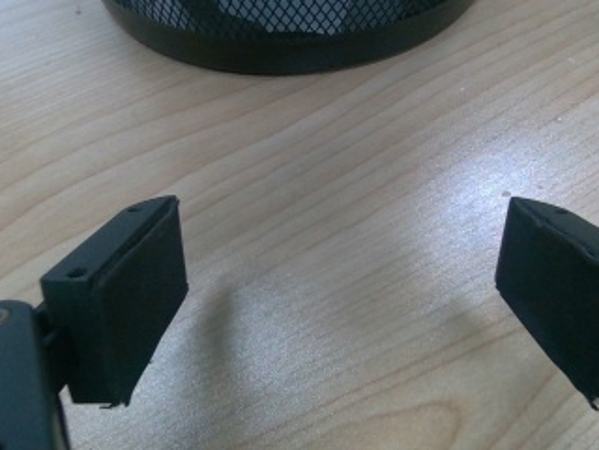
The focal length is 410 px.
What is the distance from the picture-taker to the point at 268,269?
12.5cm

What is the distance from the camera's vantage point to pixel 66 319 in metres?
0.068

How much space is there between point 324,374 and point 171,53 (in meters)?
0.138

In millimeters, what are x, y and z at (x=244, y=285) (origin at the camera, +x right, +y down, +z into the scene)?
(-16, 18, 123)

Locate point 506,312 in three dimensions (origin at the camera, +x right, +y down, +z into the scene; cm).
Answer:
(5.9, 2.5, 11.4)

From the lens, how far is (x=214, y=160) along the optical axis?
0.146 metres

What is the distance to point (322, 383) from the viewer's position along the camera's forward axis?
0.108 m

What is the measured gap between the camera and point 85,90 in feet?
0.544

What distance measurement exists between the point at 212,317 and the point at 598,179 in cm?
13.4

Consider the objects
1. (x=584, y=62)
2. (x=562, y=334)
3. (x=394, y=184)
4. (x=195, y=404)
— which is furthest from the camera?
(x=584, y=62)

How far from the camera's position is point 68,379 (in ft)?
0.229

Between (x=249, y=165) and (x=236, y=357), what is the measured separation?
0.065 meters

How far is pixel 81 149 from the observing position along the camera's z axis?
0.152 metres

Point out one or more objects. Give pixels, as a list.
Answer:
- black wire bin (285, 36)

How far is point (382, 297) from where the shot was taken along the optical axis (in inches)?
4.66

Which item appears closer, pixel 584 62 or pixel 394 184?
pixel 394 184

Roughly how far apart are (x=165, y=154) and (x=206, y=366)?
0.077 meters

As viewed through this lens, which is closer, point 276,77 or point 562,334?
point 562,334
